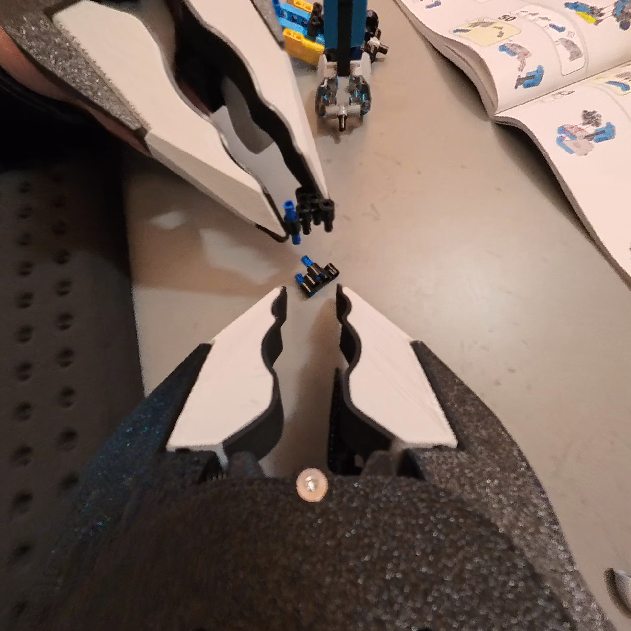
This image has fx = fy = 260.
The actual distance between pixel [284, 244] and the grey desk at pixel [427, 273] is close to 9.3 centimeters.
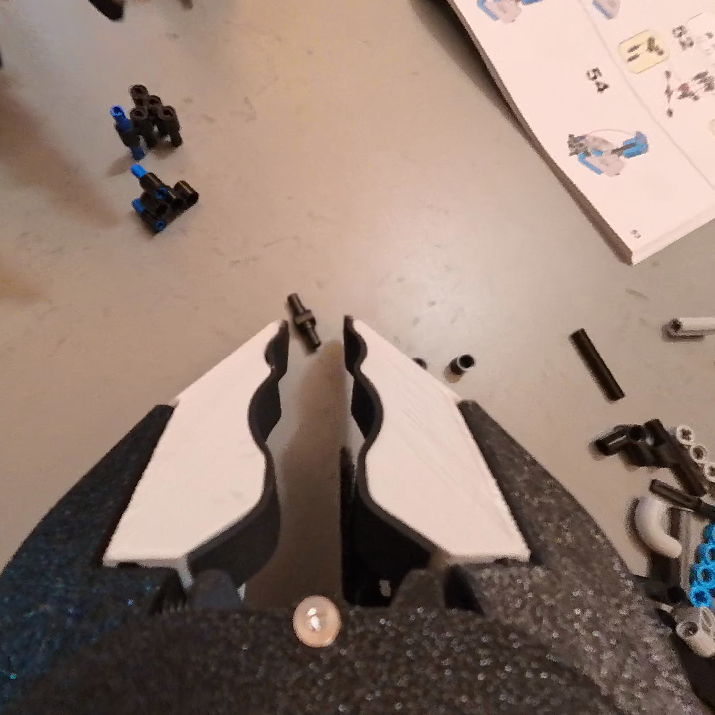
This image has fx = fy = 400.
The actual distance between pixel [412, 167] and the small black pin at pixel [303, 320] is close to 9.0 centimeters.
